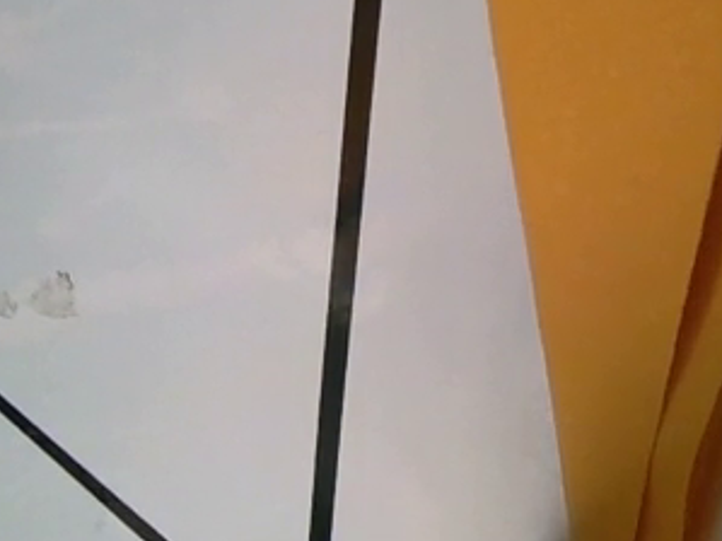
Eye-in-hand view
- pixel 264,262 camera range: 118 millimeters
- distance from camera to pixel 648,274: 75 millimeters
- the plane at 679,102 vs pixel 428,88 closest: the plane at 679,102
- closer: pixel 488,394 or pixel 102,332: pixel 488,394
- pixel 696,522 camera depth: 79 millimeters
